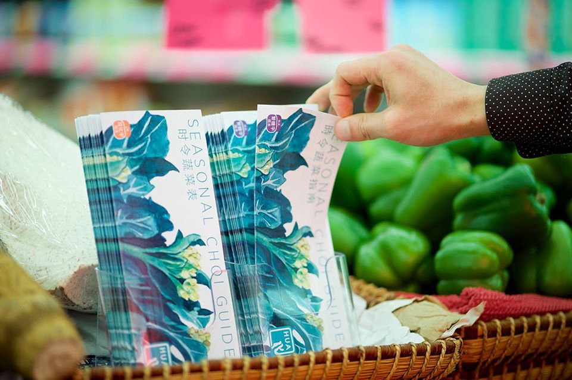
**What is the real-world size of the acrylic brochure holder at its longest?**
192 mm

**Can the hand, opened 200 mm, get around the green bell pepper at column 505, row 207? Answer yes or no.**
yes

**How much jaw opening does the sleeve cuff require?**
62 mm

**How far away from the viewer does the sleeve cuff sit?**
782 mm

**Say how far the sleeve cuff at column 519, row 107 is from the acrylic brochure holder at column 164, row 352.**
368 mm

